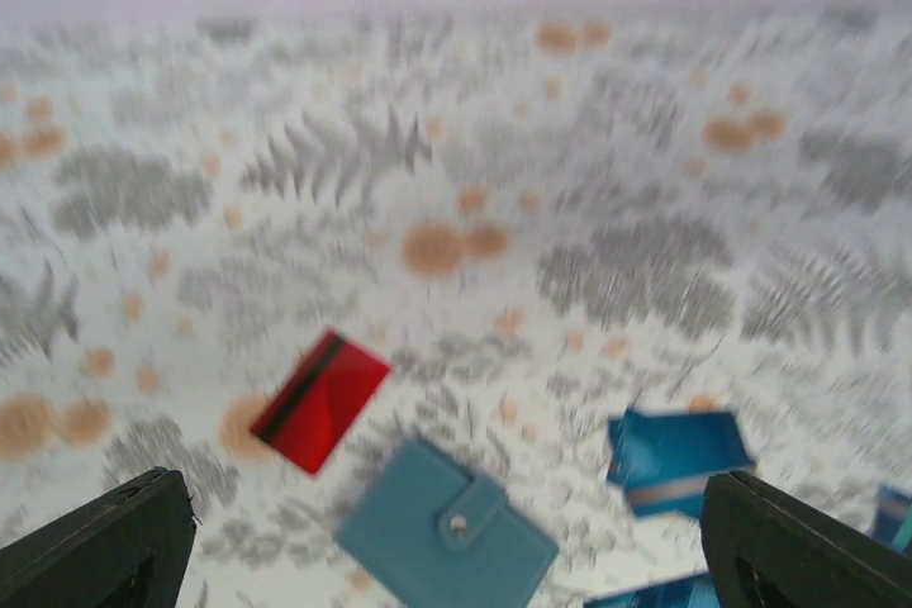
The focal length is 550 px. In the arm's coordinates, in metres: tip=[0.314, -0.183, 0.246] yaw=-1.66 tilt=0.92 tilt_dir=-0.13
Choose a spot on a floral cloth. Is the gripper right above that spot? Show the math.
Floral cloth: at (612, 209)
Going straight down, the gripper lands at: (429, 560)
Error right in the image ≈ 0.141 m
Error up in the image ≈ 0.249 m
Image right, in the arm's axes = (cos(yaw), sin(yaw)) = (cos(-1.66), sin(-1.66)) = (-0.089, -0.996)
Image up, in the arm's axes = (-sin(yaw), cos(yaw)) = (0.996, -0.089)
Move = error right × image right + error up × image up = 0.141 × (-0.089, -0.996) + 0.249 × (0.996, -0.089) = (0.235, -0.163) m
Target = tip + move = (0.314, -0.183) + (0.235, -0.163) = (0.549, -0.346) m
Distance to move = √(0.235² + (-0.163)²) = 0.286 m
Lined up (within 0.02 m)? 0.286 ≥ 0.02, so no
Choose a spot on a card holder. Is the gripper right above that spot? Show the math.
Card holder: at (437, 535)
Going straight down, the gripper lands at: (429, 560)
Error right in the image ≈ 0.004 m
Error up in the image ≈ 0.012 m
Image right, in the arm's axes = (cos(yaw), sin(yaw)) = (cos(-1.66), sin(-1.66)) = (-0.089, -0.996)
Image up, in the arm's axes = (-sin(yaw), cos(yaw)) = (0.996, -0.089)
Move = error right × image right + error up × image up = 0.004 × (-0.089, -0.996) + 0.012 × (0.996, -0.089) = (0.012, -0.005) m
Target = tip + move = (0.314, -0.183) + (0.012, -0.005) = (0.326, -0.188) m
Distance to move = √(0.012² + (-0.005)²) = 0.013 m
Lined up (within 0.02 m)? 0.013 < 0.02, so yes
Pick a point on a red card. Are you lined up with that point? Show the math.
Red card: at (303, 423)
Going straight down, the gripper lands at: (429, 560)
Error right in the image ≈ -0.079 m
Error up in the image ≈ 0.079 m
Image right, in the arm's axes = (cos(yaw), sin(yaw)) = (cos(-1.66), sin(-1.66)) = (-0.089, -0.996)
Image up, in the arm's axes = (-sin(yaw), cos(yaw)) = (0.996, -0.089)
Move = error right × image right + error up × image up = -0.079 × (-0.089, -0.996) + 0.079 × (0.996, -0.089) = (0.086, 0.072) m
Target = tip + move = (0.314, -0.183) + (0.086, 0.072) = (0.400, -0.111) m
Distance to move = √(0.086² + 0.072²) = 0.112 m
Lined up (within 0.02 m)? 0.112 ≥ 0.02, so no
